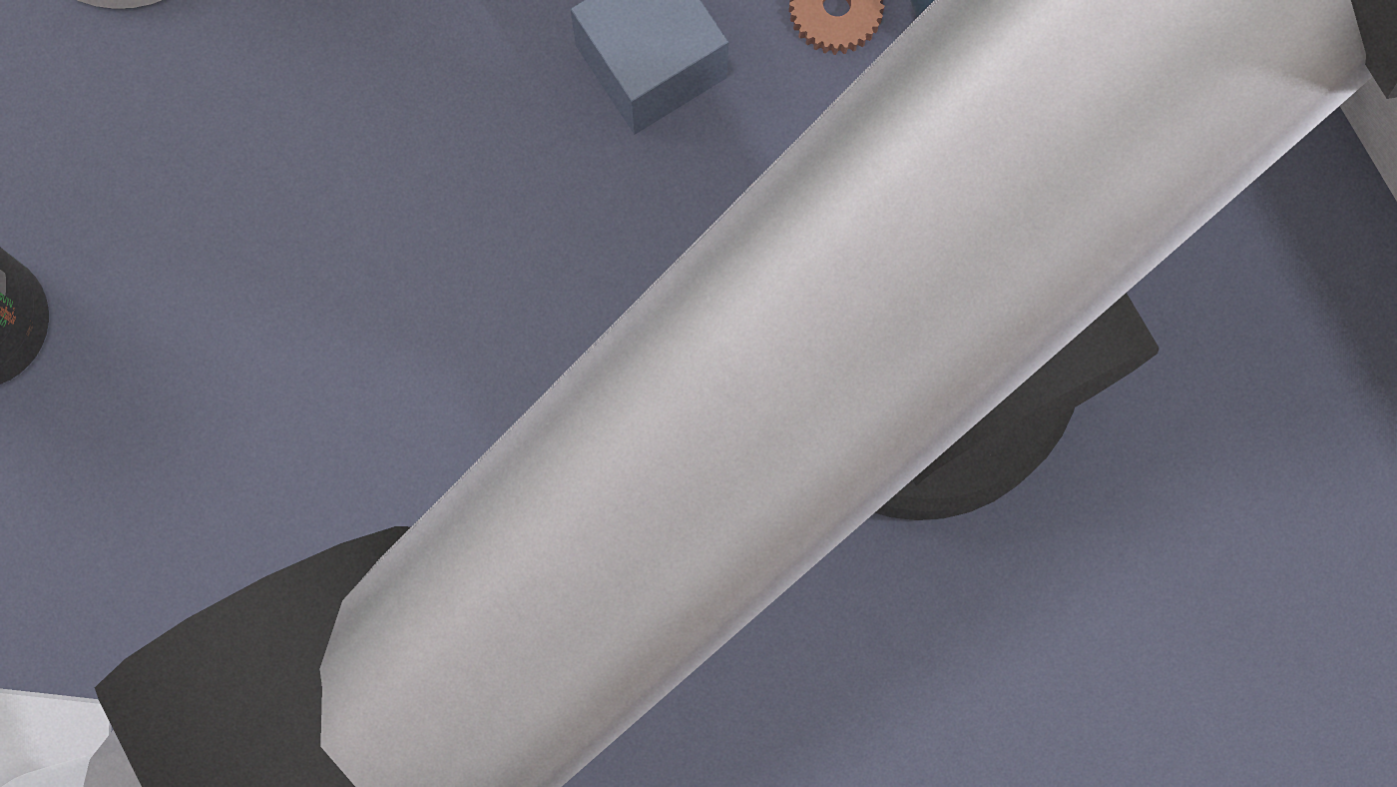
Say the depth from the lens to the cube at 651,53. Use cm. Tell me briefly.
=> The depth of the cube at 651,53 is 80.2 centimetres.
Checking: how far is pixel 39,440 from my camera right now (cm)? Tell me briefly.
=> Measured from the camera, pixel 39,440 is 81.9 centimetres away.
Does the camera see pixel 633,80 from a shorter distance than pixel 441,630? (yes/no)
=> No.
